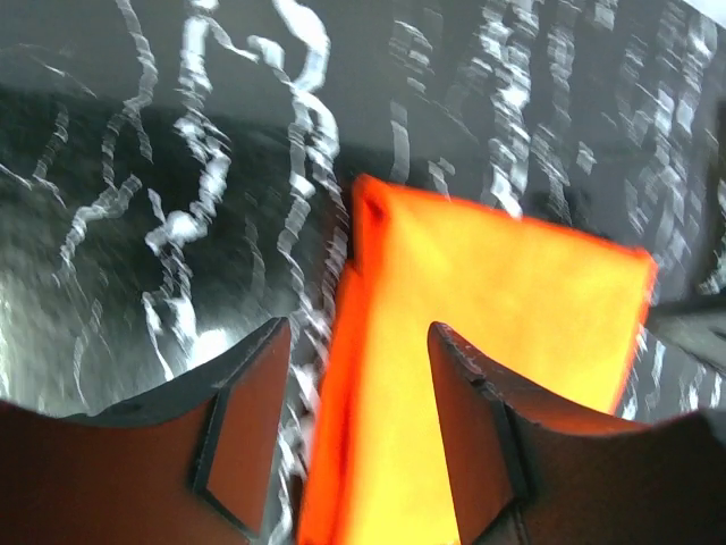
**depth from camera for the surface at x=183, y=292**
187 millimeters.

**When you look at this photo, can you tell me which of the two, the surface at x=182, y=329 or the surface at x=226, y=411, is positioned farther away from the camera that took it?**
The surface at x=182, y=329.

**How much distance separates the camera from the surface at x=540, y=286?**
267 millimeters.

**How far back from the lens is the surface at x=209, y=184?**
185 millimeters.

**Compute the depth of the surface at x=629, y=140 in camera coordinates.**
328 millimeters.

**Tell me the distance from the viewpoint to the surface at x=594, y=112.**
304 millimeters.

